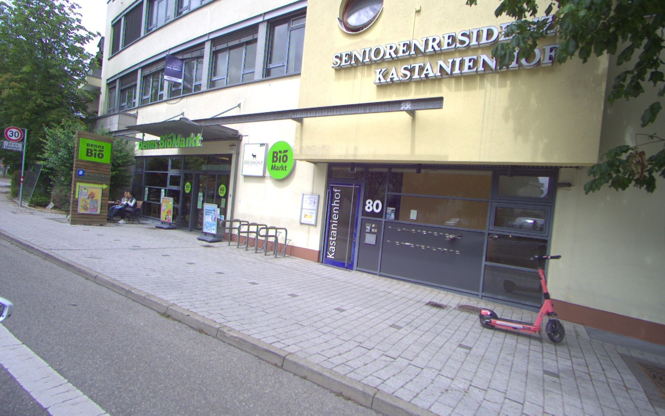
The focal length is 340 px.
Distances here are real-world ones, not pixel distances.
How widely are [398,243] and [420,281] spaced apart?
101 cm

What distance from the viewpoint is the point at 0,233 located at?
821 cm

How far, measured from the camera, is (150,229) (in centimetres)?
1290

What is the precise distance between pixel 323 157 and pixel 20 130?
1627 cm

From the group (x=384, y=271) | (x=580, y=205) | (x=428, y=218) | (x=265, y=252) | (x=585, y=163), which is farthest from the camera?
(x=265, y=252)

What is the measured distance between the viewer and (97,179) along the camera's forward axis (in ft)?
38.0

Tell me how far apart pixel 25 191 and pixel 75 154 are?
682 centimetres

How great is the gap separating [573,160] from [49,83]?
20.3m

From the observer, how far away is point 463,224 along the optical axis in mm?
8898

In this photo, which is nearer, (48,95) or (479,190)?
(479,190)

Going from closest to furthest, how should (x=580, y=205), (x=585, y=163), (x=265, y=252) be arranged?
(x=585, y=163) < (x=580, y=205) < (x=265, y=252)

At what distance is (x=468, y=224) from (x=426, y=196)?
1752mm

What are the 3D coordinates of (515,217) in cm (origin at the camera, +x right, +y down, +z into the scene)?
(508, 0, 954)

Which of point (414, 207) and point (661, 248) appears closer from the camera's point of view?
point (661, 248)

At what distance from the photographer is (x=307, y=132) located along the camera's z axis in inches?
344

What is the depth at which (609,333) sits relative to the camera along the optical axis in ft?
19.8

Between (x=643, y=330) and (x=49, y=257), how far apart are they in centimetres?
1087

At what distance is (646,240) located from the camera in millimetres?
5865

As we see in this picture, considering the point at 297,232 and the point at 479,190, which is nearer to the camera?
the point at 479,190

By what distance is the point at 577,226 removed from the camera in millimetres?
6358

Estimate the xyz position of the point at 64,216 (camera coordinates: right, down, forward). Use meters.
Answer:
(-10.69, -0.03, 13.56)

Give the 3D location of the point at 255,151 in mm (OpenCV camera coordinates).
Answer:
(-2498, -2011, 10841)

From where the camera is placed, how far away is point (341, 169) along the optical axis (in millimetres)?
9996
